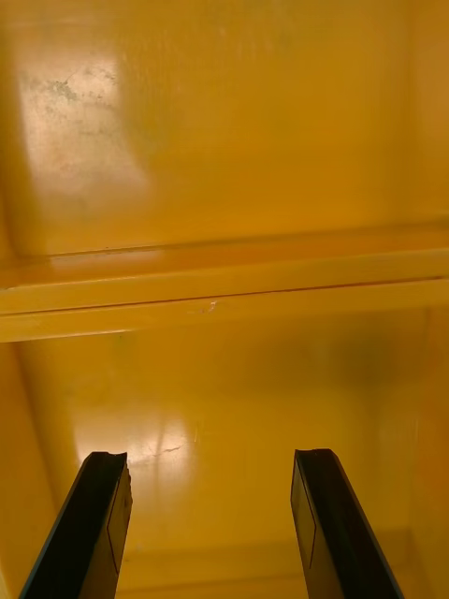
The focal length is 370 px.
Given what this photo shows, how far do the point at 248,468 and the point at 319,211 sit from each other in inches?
8.20

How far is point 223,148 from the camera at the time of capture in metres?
0.233

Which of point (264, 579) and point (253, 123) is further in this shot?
point (264, 579)

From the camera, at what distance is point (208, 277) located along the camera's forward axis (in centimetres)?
19.3

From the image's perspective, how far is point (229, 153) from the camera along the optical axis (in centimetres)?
23.4

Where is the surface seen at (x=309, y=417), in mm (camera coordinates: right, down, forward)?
(73, 100, 286)

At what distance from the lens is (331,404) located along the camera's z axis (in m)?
0.284

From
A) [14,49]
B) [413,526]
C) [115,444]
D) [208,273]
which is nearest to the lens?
[208,273]

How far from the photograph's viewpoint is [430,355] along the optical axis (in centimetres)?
27.5

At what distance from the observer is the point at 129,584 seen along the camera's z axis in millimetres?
327

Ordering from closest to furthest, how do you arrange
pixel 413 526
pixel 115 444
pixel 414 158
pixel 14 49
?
pixel 14 49 < pixel 414 158 < pixel 115 444 < pixel 413 526

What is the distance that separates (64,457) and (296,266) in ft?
0.783

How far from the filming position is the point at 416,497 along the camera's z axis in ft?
1.018

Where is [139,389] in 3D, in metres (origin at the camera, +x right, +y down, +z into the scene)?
(-0.057, 0.075, 0.276)

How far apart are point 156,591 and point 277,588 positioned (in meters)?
0.109

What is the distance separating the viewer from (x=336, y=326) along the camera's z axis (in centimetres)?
26.7

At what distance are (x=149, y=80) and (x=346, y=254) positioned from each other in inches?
6.15

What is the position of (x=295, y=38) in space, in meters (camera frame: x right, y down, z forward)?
(0.048, -0.151, 0.218)

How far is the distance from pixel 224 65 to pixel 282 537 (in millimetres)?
369

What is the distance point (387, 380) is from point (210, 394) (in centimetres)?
13.6

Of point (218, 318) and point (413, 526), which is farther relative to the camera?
point (413, 526)

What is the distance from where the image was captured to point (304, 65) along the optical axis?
0.222 m
